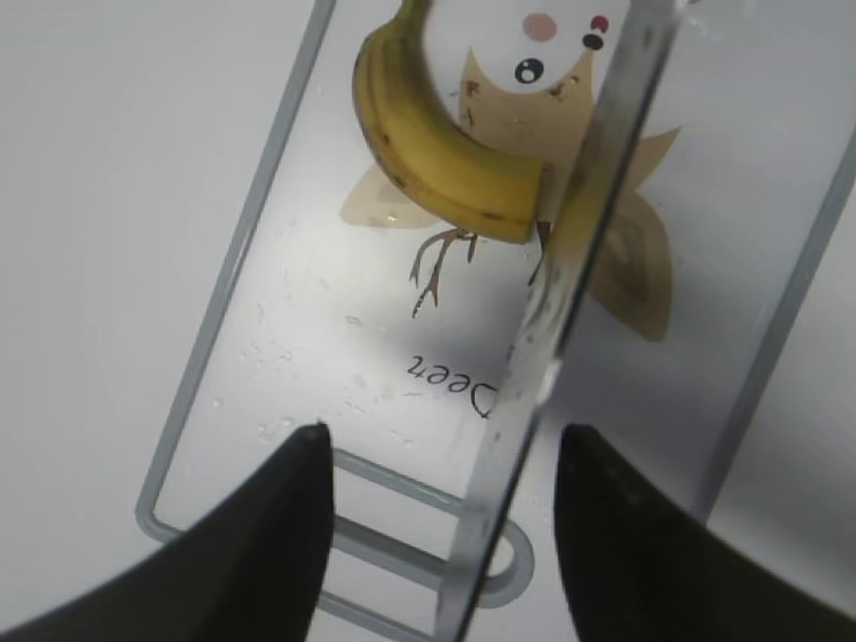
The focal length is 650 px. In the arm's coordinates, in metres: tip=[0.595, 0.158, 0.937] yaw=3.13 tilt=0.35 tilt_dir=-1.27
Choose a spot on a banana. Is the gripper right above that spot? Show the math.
Banana: pixel (479, 187)
Spot straight below the gripper: (479, 368)
Error right in the image: about 0.000 m
Error up in the image: about 0.071 m
Image right, in the arm's axes = (cos(yaw), sin(yaw)) = (cos(3.13), sin(3.13)) = (-1.000, 0.012)
Image up, in the arm's axes = (-sin(yaw), cos(yaw)) = (-0.012, -1.000)
Move = error right * image right + error up * image up = 0.000 * (-1.000, 0.012) + 0.071 * (-0.012, -1.000) = (-0.001, -0.071) m
New position = tip + move = (0.595, 0.158) + (-0.001, -0.071) = (0.594, 0.087) m
Distance to move = sqrt((-0.001)^2 + (-0.071)^2) = 0.071 m
Lined up (within 0.02 m)? 0.071 >= 0.02, so no
